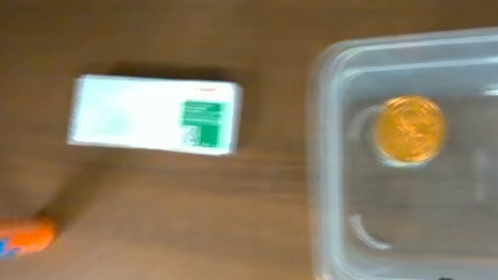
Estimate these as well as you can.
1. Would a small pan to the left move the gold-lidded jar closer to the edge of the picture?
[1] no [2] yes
2
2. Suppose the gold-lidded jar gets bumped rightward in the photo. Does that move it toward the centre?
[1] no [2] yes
1
